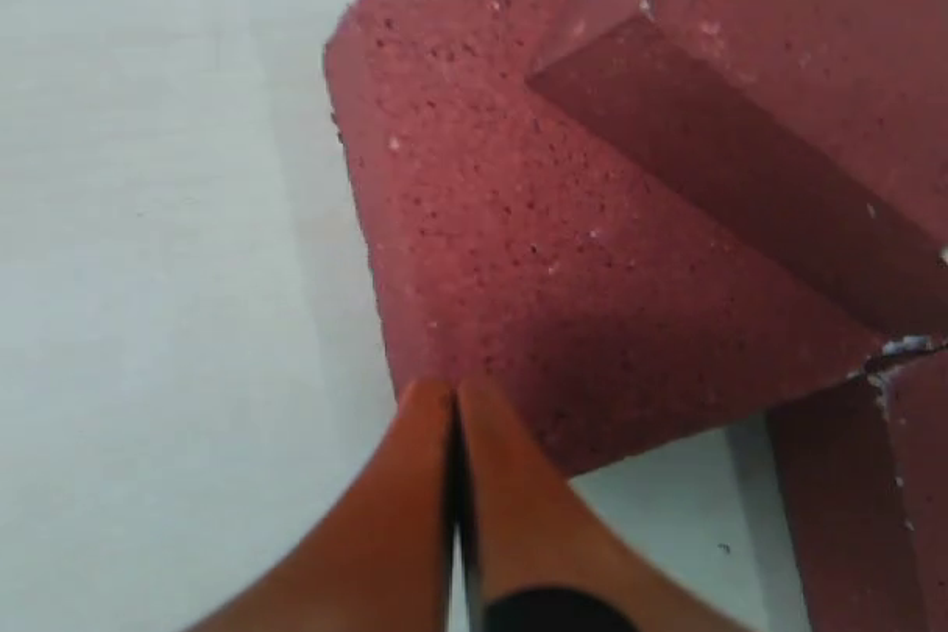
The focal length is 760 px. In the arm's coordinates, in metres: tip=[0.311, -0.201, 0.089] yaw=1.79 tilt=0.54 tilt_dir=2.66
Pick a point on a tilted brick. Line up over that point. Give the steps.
Tilted brick: at (792, 99)
Spot straight below the gripper: (327, 366)
Offset right in the picture ≈ 0.070 m
Offset up in the picture ≈ 0.059 m
Picture right, in the arm's axes = (cos(yaw), sin(yaw)) = (cos(1.79), sin(1.79)) = (-0.217, 0.976)
Picture up, in the arm's axes = (-sin(yaw), cos(yaw)) = (-0.976, -0.217)
Move = offset right × picture right + offset up × picture up = 0.070 × (-0.217, 0.976) + 0.059 × (-0.976, -0.217) = (-0.073, 0.056) m
New position = tip + move = (0.311, -0.201) + (-0.073, 0.056) = (0.238, -0.145) m
Distance to move = √((-0.073)² + 0.056²) = 0.092 m
Lined up already (within 0.02 m)? 0.092 ≥ 0.02, so no
